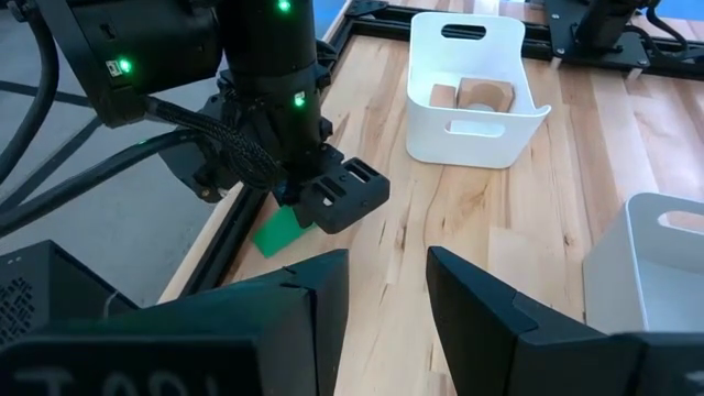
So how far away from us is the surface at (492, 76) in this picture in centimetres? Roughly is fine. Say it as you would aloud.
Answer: forty-six centimetres
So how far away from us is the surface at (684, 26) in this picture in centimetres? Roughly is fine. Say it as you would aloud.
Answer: fifty-seven centimetres
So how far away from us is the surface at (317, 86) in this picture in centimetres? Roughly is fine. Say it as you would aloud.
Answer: twenty-four centimetres
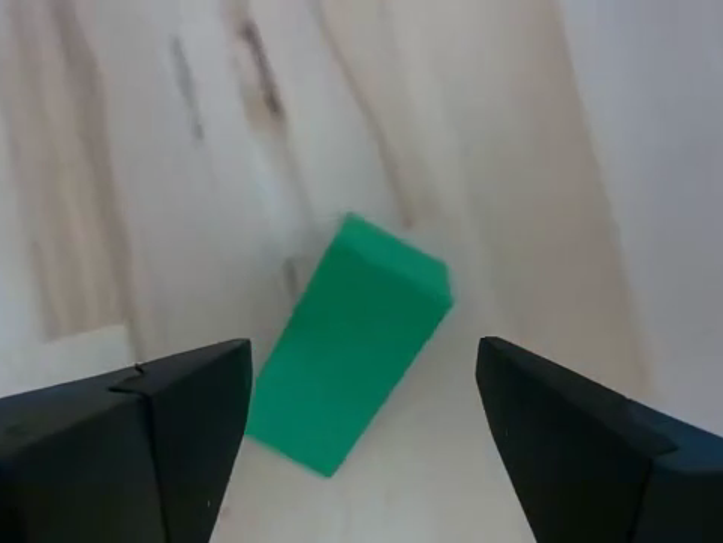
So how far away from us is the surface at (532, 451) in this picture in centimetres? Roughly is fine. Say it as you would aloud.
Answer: nine centimetres
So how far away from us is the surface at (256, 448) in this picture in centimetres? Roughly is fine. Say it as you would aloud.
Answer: thirteen centimetres
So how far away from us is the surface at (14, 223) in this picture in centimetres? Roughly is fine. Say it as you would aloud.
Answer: twelve centimetres
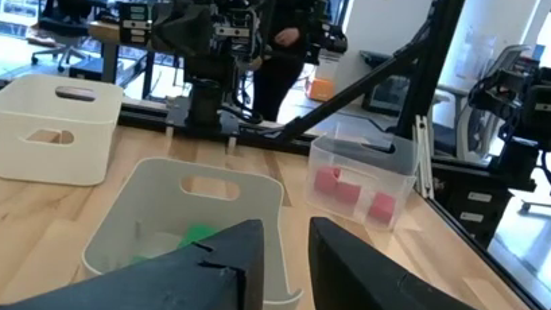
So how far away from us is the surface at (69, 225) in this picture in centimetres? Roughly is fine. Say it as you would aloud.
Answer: forty-two centimetres
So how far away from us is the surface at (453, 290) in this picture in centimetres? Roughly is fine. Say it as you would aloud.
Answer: forty-seven centimetres
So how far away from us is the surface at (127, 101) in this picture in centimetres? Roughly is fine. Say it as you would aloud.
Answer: eighty-three centimetres
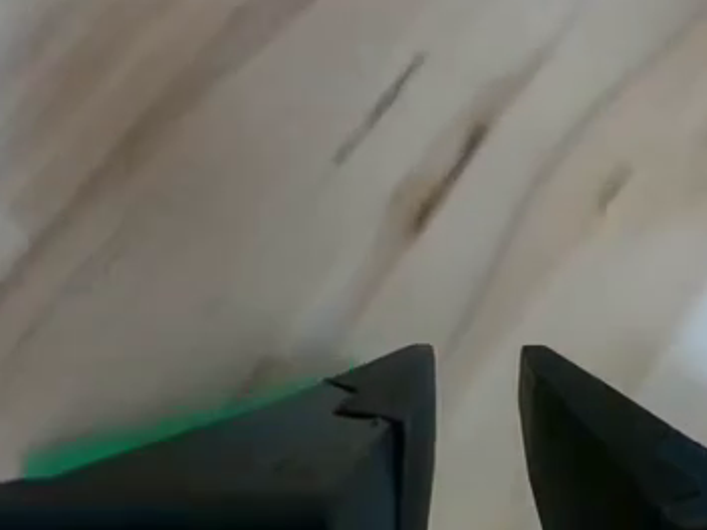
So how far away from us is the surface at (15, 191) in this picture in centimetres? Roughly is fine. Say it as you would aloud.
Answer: eleven centimetres
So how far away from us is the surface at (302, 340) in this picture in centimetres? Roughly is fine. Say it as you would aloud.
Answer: thirteen centimetres
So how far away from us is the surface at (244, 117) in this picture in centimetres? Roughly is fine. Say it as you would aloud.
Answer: twelve centimetres
